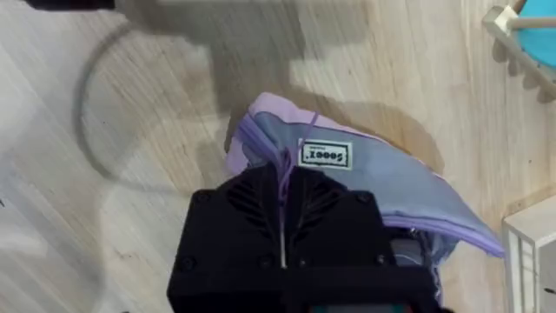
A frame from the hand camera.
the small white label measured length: 36 mm
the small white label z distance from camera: 211 mm
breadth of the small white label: 19 mm
